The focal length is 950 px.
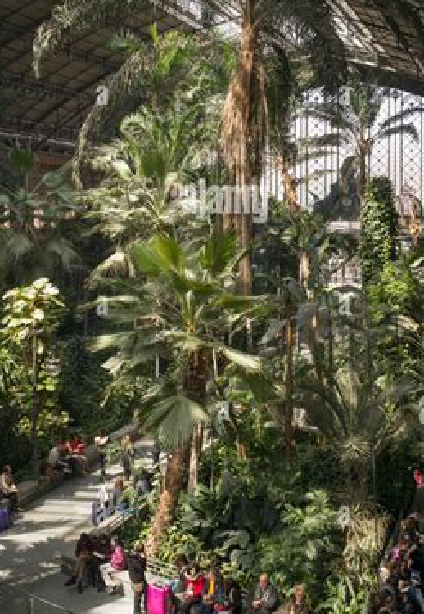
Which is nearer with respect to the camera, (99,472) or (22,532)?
(22,532)

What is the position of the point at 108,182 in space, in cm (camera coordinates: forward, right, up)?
(2199, -241, 291)

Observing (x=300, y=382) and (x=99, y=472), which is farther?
(x=99, y=472)

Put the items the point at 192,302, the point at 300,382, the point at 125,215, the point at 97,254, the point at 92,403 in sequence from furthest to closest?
the point at 97,254
the point at 92,403
the point at 125,215
the point at 300,382
the point at 192,302

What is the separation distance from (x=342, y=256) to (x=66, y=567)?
2383cm

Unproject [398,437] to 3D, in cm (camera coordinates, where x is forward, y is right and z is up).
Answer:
(1348, 264, -184)

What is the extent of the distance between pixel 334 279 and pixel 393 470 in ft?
75.7

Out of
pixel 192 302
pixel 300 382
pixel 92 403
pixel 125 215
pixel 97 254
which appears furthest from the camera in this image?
pixel 97 254

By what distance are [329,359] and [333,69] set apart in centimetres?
455

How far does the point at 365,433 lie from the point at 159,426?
3387 mm

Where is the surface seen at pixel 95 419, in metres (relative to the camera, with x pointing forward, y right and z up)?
(21.48, -2.60, -2.52)

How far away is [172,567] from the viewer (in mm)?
12676

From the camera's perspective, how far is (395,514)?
47.5ft

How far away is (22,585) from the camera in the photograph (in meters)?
13.2

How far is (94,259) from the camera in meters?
31.5

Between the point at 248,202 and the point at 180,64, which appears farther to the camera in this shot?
the point at 180,64

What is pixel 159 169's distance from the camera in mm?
15731

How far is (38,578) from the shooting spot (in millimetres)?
13383

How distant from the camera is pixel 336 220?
4269 centimetres

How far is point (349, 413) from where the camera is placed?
1364 cm

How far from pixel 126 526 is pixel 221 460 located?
170 cm

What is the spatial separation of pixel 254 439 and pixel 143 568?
359cm

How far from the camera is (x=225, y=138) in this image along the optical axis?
13.8m
